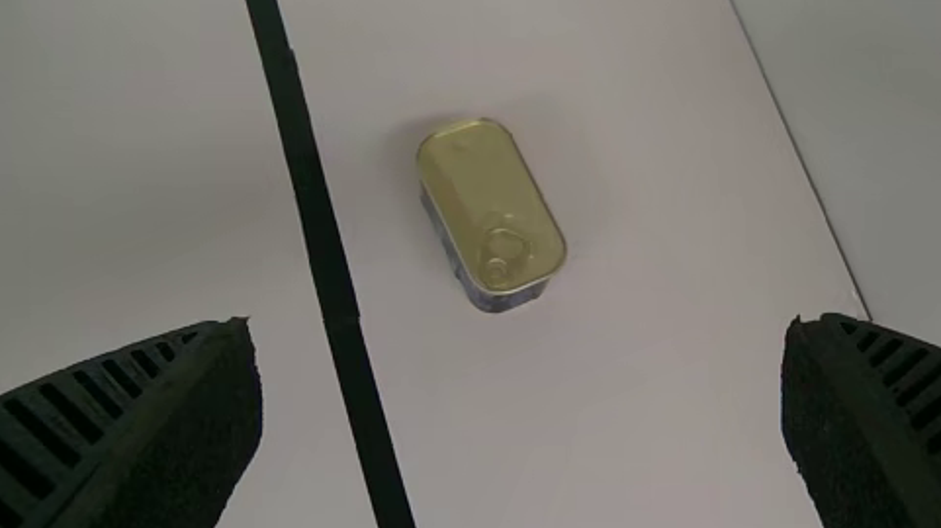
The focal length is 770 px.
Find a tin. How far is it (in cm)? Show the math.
Location: (492, 212)
Edge pixels: (440, 235), (536, 187)
Apparent size = √((536 − 440)² + (235 − 187)²) = 107 px
Real size ≈ 5.9 cm
Distance from the camera = focal length × real size / apparent size = 770 × 5.9 / 107 = 42.5 cm
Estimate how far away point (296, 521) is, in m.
0.39
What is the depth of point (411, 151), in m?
0.47
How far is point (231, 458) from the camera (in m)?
0.11
